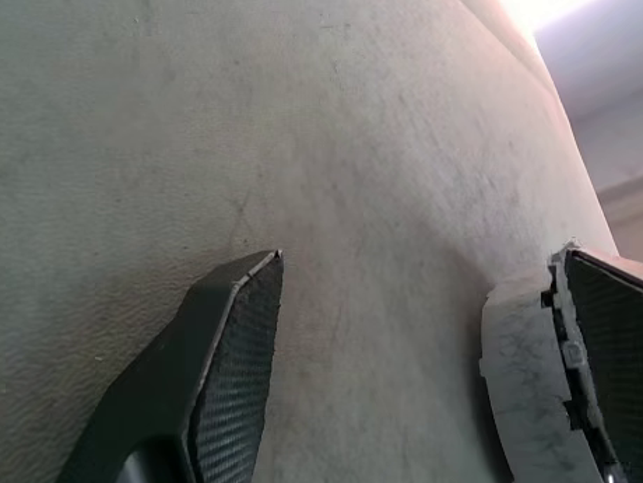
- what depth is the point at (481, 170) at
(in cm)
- 25.7 cm
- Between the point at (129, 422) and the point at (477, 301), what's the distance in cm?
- 15.3 cm
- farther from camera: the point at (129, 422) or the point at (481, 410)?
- the point at (481, 410)
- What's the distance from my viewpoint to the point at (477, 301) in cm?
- 19.6 cm
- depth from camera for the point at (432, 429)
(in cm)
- 14.2 cm
